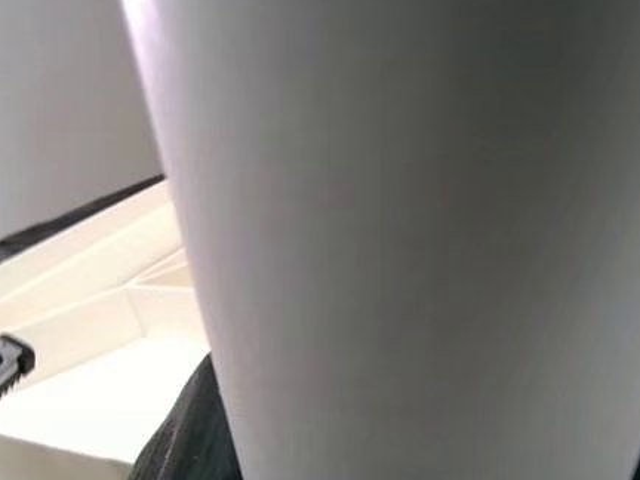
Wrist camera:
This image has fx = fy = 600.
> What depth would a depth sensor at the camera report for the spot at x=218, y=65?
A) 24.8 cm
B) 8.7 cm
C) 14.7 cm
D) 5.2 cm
D)
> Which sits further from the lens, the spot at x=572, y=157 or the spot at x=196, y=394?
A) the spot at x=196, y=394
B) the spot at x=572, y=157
A)
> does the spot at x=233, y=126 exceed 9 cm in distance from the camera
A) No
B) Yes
A)
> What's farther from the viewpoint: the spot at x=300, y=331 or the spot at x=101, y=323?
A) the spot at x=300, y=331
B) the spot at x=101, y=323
B)
